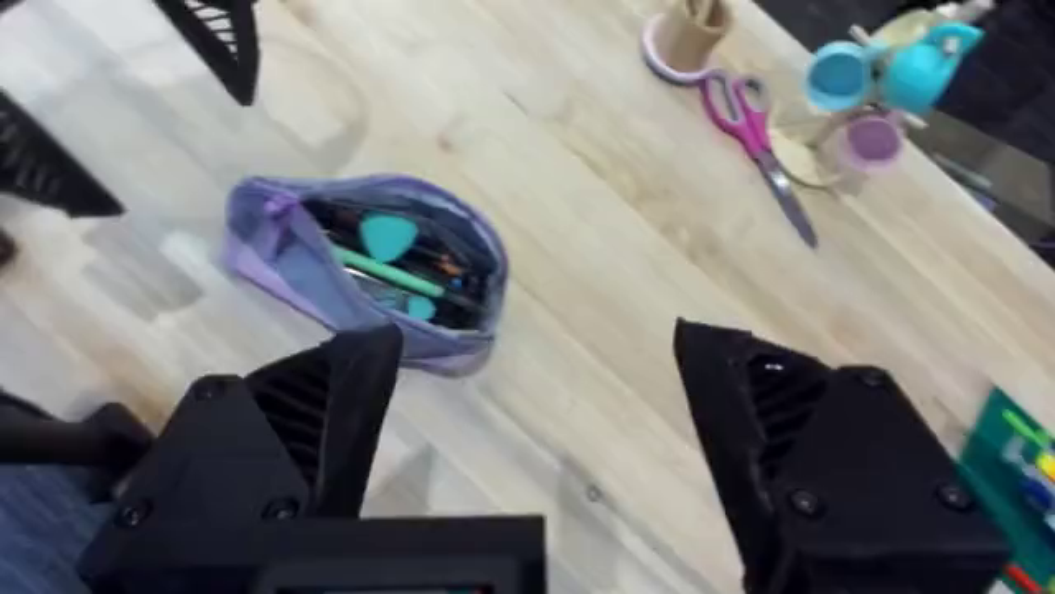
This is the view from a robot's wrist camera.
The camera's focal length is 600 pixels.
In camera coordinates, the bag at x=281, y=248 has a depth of 17.0 inches.
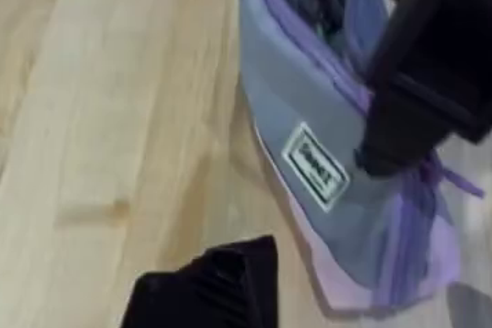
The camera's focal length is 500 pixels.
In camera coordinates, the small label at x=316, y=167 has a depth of 9.0 inches.
